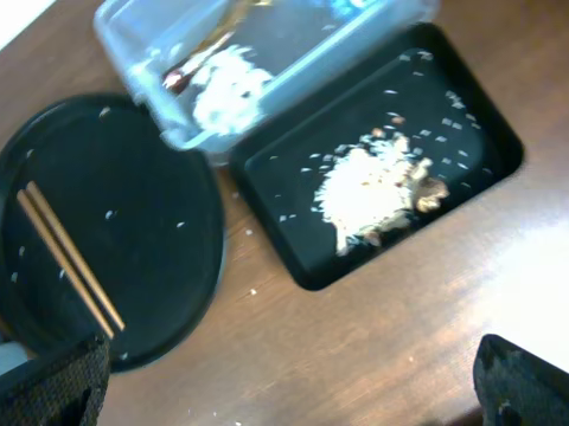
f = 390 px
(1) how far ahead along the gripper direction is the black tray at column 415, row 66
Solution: 392 millimetres.
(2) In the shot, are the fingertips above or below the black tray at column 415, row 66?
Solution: Below.
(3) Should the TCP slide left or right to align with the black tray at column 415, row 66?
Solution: Right.
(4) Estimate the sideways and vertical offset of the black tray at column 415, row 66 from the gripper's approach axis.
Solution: 140 millimetres right, then 41 millimetres up.
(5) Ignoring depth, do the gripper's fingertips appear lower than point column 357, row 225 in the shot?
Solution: Yes.
